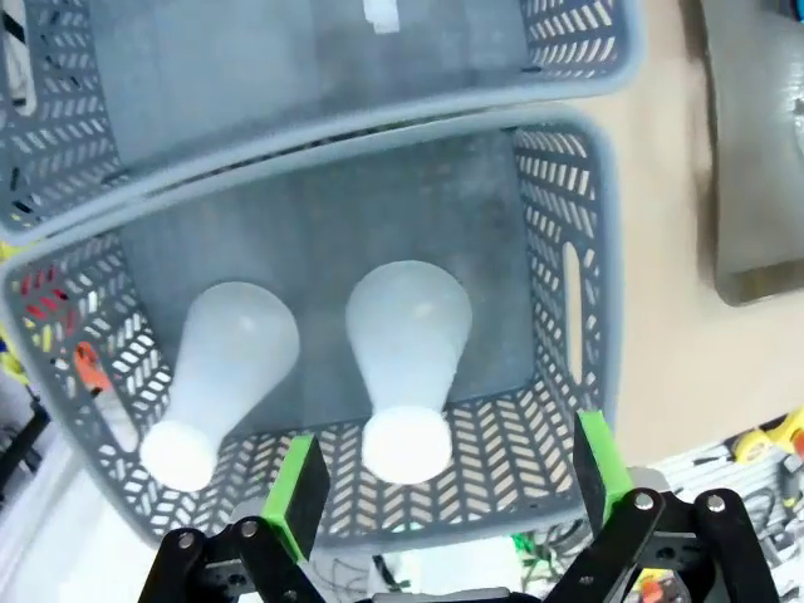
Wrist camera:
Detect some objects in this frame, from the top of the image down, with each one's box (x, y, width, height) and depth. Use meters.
gray plastic basket: [0, 0, 643, 244], 0.247 m
gray metal tray: [697, 0, 107, 305], 0.227 m
gray plastic basket: [0, 107, 621, 443], 0.286 m
white plastic bottle: [347, 261, 125, 223], 0.250 m
white plastic bottle: [141, 283, 159, 208], 0.261 m

